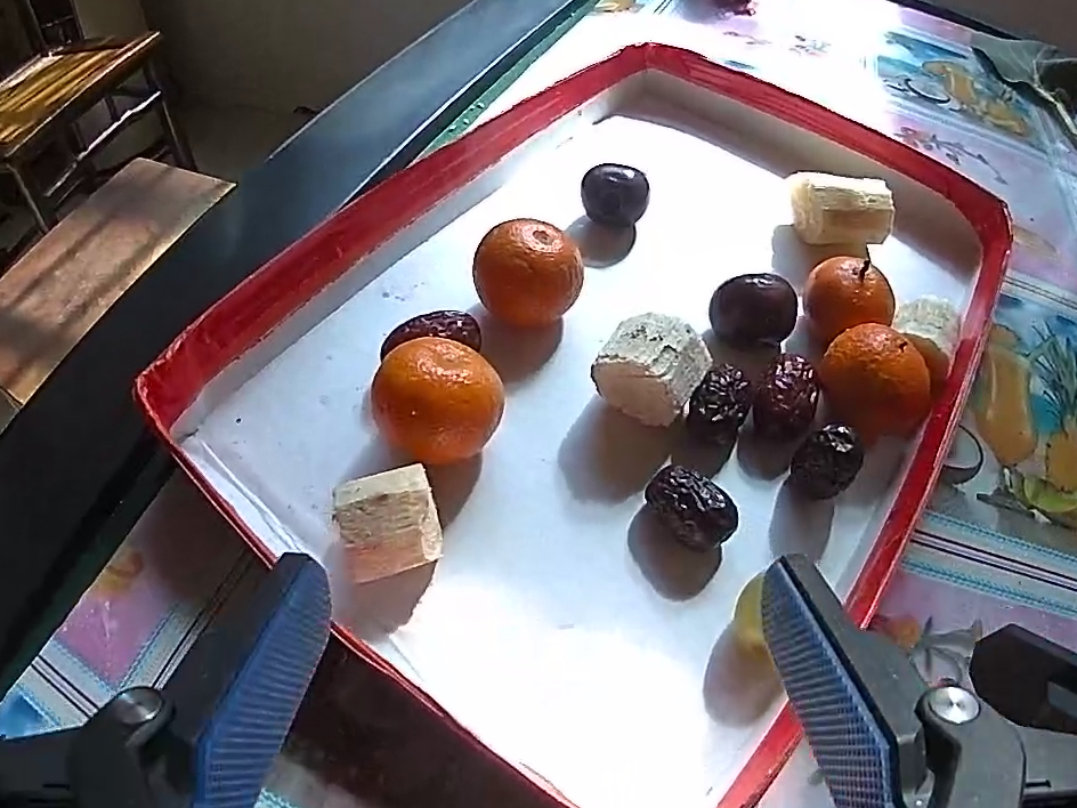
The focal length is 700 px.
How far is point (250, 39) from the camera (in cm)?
148.5
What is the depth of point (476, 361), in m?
0.19
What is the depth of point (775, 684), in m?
0.16
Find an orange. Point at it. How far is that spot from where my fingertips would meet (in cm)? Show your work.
Where the fingertips would meet: at (544, 558), depth ~ 13.1 cm
Orange: at (436, 394), depth ~ 17.8 cm
Ahead = object depth - fingertip depth = 17.8 - 13.1 = 4.7 cm
Right of the fingertips ~ -2.8 cm
Down from the fingertips ~ -3.0 cm
Distance = sqrt(ahead**2 + right**2 + down**2) = sqrt(4.7**2 + (-2.8)**2 + (-3.0)**2) = 6.2 cm
